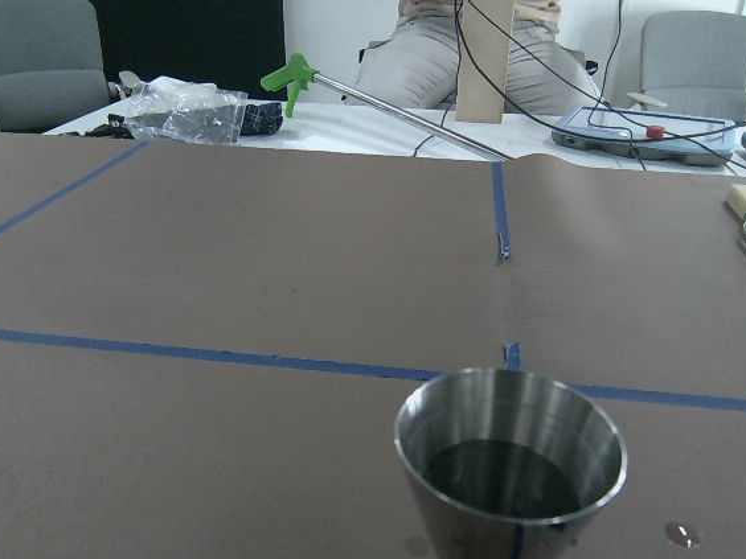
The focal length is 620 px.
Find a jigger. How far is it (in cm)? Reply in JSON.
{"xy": [513, 461], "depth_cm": 14.7}
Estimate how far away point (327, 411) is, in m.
0.313
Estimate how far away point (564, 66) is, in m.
1.433
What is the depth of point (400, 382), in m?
0.336
